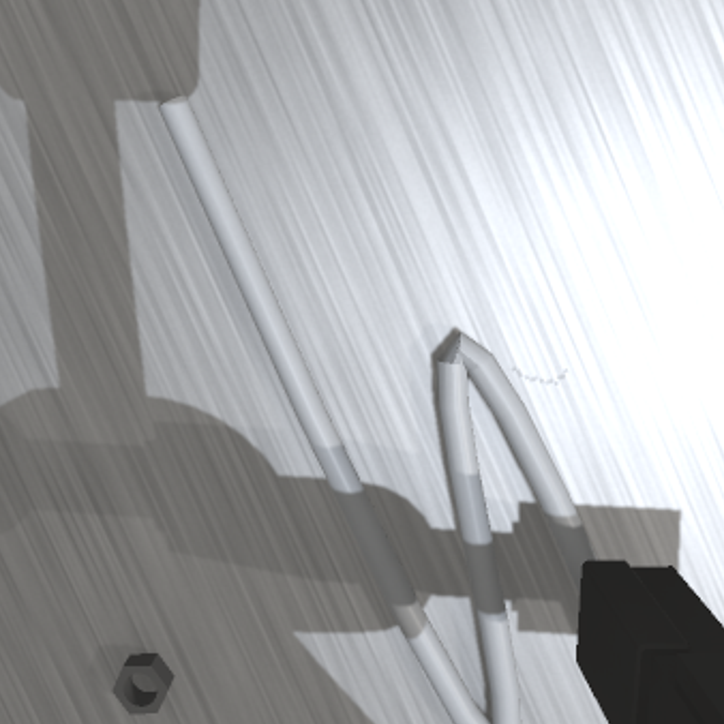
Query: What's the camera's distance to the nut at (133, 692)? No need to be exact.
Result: 187 mm.
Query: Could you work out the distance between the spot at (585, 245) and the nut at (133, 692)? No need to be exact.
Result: 119 mm.
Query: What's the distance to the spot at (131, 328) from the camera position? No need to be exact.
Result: 175 mm.
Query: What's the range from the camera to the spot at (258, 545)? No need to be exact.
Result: 182 mm.
